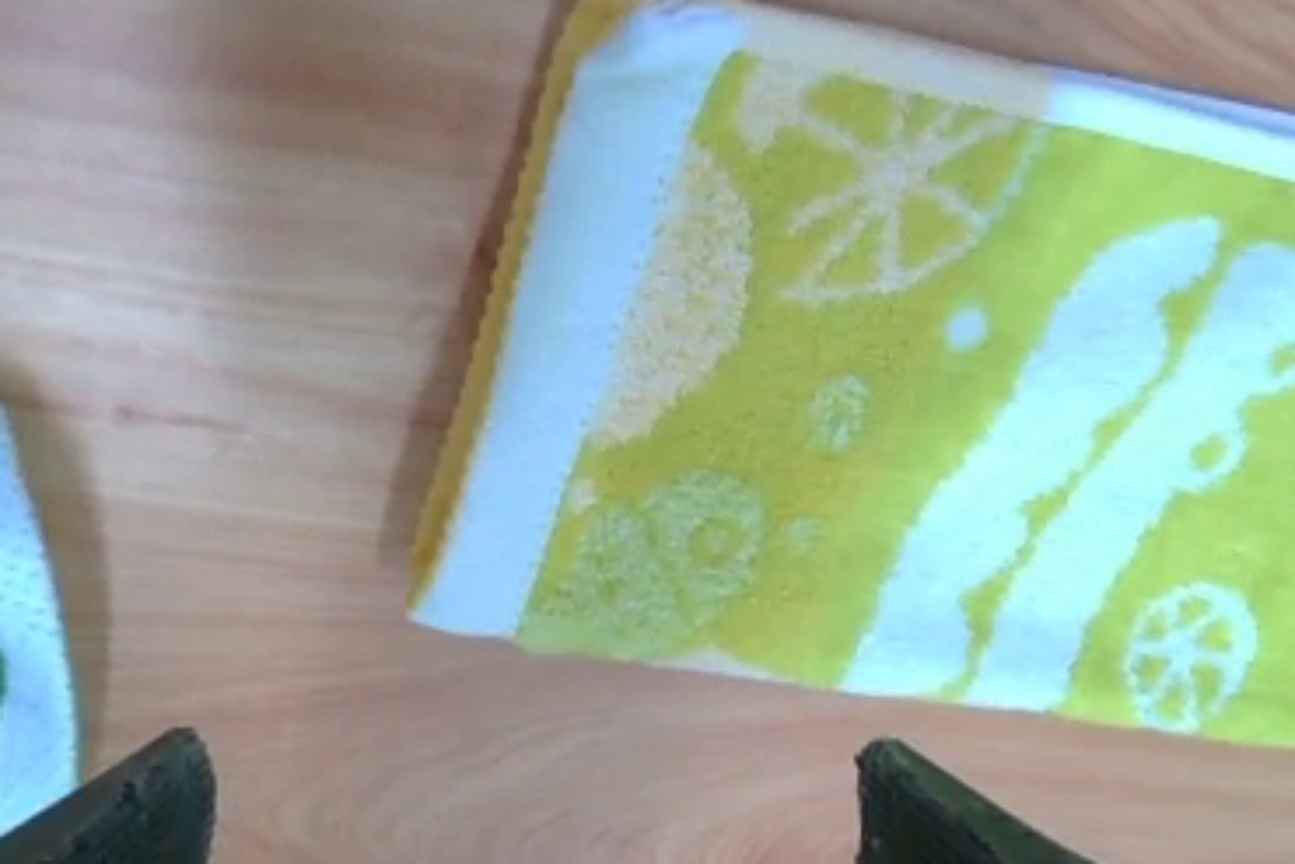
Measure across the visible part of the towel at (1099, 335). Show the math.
True size ≈ 11.9 cm
Endpoints: (1016, 707), (1155, 89)
Size in pixels = sqrt((1155 - 1016)^2 + (707 - 89)^2) = 633 px
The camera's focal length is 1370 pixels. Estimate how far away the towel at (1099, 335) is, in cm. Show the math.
Distance from the camera = focal length * true size / size in pixels = 1370 * 11.9 / 633 = 25.8 cm
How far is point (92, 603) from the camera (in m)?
0.25
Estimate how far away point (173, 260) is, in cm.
22.4
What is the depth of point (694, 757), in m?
0.29
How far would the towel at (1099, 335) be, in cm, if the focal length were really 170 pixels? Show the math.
Distance from the camera = focal length * true size / size in pixels = 170 * 11.9 / 633 = 3.2 cm
